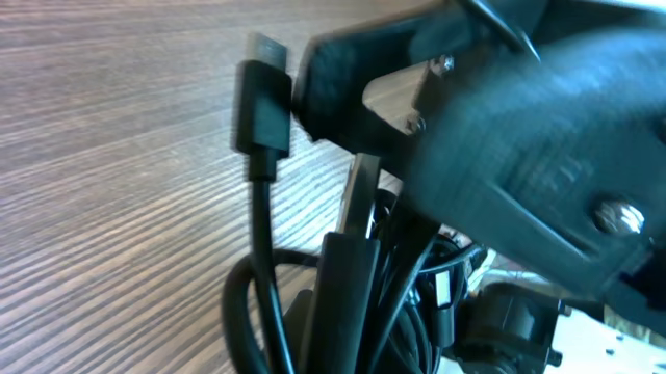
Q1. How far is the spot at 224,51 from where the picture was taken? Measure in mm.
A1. 276 mm

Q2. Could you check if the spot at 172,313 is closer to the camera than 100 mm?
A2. no

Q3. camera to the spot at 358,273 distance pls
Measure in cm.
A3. 7.6 cm

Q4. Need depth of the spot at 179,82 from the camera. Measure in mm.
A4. 251 mm

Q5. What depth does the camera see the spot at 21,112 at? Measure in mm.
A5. 191 mm

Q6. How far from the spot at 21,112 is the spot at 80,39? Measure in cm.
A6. 5.7 cm

